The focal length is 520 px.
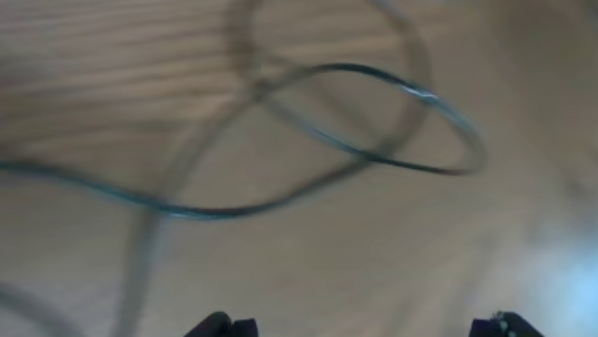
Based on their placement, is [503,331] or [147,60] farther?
[147,60]

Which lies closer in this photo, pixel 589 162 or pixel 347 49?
pixel 347 49

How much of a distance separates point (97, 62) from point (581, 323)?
45.9cm

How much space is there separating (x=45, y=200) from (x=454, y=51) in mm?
376

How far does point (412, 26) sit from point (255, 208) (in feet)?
0.812

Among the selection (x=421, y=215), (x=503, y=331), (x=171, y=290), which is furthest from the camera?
(x=421, y=215)

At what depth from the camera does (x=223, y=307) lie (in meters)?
0.320

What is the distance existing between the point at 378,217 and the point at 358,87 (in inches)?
4.31

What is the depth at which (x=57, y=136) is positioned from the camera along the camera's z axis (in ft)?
1.020

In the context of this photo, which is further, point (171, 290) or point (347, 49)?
point (347, 49)

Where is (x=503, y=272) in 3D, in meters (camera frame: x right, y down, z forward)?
(0.179, 0.091, 0.430)

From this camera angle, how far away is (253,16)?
0.398m

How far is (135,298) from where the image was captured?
301 mm

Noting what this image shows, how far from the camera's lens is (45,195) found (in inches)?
11.74

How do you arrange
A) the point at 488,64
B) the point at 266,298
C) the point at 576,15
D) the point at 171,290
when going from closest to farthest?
1. the point at 171,290
2. the point at 266,298
3. the point at 488,64
4. the point at 576,15

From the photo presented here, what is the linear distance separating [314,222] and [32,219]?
16.8 centimetres

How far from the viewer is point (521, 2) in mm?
579

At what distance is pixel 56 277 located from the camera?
11.34 inches

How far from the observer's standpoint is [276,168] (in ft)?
1.200

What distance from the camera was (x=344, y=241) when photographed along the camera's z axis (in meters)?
0.371

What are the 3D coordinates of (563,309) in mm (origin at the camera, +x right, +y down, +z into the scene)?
(245, 131, 449)

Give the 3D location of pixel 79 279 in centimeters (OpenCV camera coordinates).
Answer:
(-11.6, 5.9, 29.2)

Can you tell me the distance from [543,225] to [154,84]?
36.9 centimetres
